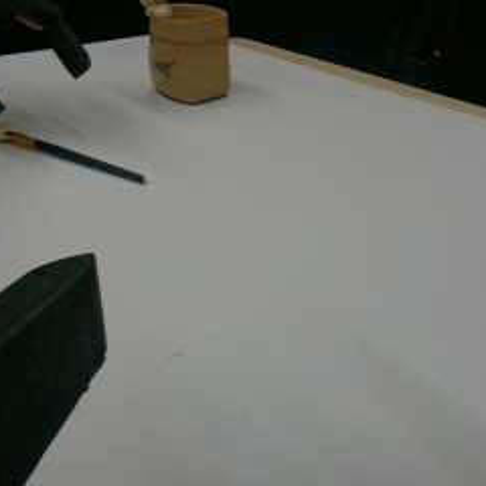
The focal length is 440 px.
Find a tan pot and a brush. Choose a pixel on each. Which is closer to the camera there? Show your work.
Tan pot: at (191, 51), depth ≈ 39.9 cm
Brush: at (75, 156), depth ≈ 33.1 cm
Depths: 33.1 < 39.9
Closer to the camera: brush
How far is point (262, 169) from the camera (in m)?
0.332
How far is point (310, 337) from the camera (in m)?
0.199
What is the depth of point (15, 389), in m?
0.062
